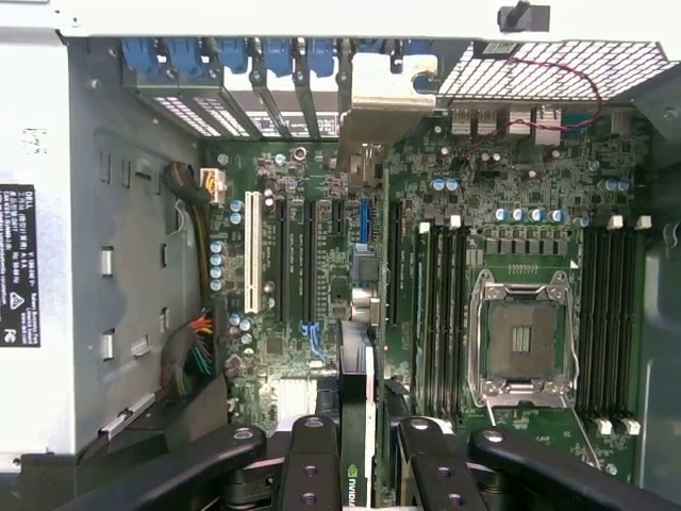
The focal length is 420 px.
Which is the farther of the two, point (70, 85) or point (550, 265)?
point (550, 265)

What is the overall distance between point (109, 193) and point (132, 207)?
2.2 centimetres

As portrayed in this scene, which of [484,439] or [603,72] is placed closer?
[484,439]

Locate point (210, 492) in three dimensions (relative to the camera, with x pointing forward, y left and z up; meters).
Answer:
(0.089, 0.028, -0.050)

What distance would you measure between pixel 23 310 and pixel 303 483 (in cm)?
14.7

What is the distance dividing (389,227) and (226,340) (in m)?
0.145

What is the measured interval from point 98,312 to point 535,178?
289 mm

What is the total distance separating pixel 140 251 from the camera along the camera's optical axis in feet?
0.732

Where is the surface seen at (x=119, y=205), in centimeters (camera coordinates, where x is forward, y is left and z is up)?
(20.0, 10.6, 2.6)

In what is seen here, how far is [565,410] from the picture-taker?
31.1 cm

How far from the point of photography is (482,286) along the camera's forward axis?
0.306 meters

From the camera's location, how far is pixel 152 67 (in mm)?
188

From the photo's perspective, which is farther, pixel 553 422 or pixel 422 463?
pixel 553 422

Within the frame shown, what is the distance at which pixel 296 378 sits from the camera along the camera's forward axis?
31.1 cm

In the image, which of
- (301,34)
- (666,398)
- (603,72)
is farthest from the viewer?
(666,398)

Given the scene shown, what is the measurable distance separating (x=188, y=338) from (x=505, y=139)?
0.250 m

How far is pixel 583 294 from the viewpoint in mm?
304

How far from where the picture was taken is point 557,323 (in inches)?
12.11

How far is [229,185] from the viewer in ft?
1.002

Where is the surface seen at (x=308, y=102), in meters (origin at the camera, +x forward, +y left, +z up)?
(0.221, 0.017, 0.084)

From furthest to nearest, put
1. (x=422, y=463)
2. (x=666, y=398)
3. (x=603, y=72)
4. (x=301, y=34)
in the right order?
(x=666, y=398) > (x=603, y=72) > (x=301, y=34) > (x=422, y=463)

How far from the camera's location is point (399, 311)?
0.308 meters

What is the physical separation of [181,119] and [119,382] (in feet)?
0.496
